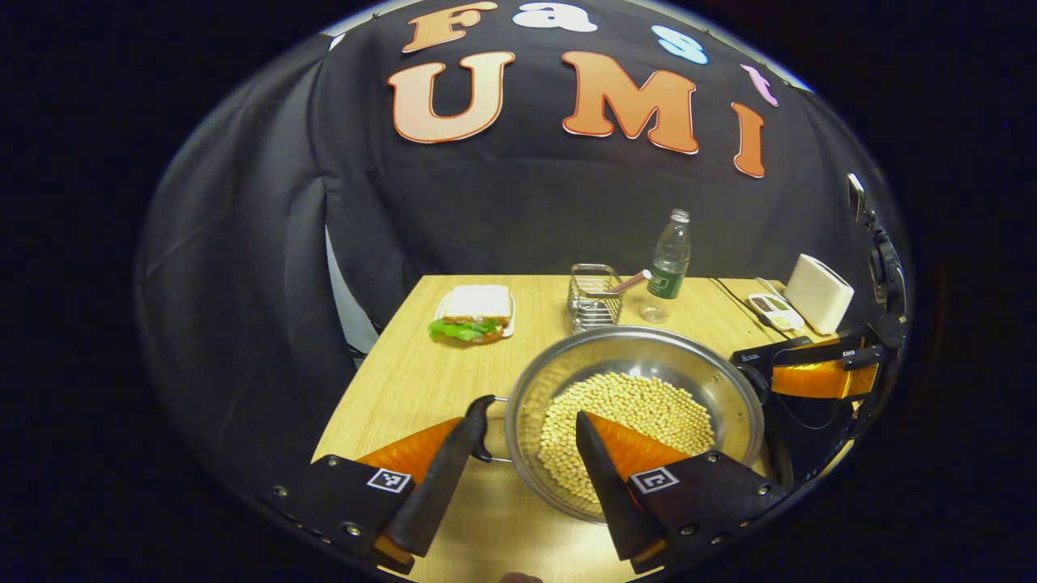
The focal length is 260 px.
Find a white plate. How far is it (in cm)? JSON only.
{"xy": [505, 334], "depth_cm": 40.3}
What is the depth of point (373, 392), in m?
0.293
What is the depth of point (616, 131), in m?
0.456
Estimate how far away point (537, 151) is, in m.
0.510
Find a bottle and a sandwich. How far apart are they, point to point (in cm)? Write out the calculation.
Bottle: pixel (671, 257), depth: about 37.6 cm
Sandwich: pixel (476, 312), depth: about 38.7 cm
Difference across the image: about 33.5 cm
Depth difference = 38.7 - 37.6 = 1.1 cm
Straight-line distance = sqrt(difference across the image^2 + depth difference^2) = sqrt(33.5^2 + 1.1^2) = 33.5 cm
